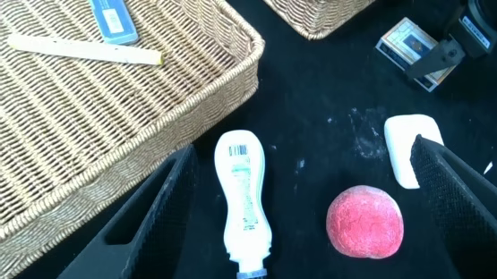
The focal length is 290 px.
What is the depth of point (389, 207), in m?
0.246
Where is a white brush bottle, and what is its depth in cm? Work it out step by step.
Pixel: (242, 201)
Opposite edges: (236, 130), (250, 278)
Span in pixels = sqrt((250 - 236)**2 + (278 - 130)**2) = 149 px
Actual span ~ 13.7 cm
Distance from the camera = focal length * actual span / span in pixels = 290 * 13.7 / 149 = 26.7 cm
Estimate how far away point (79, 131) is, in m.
0.290
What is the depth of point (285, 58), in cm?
36.9
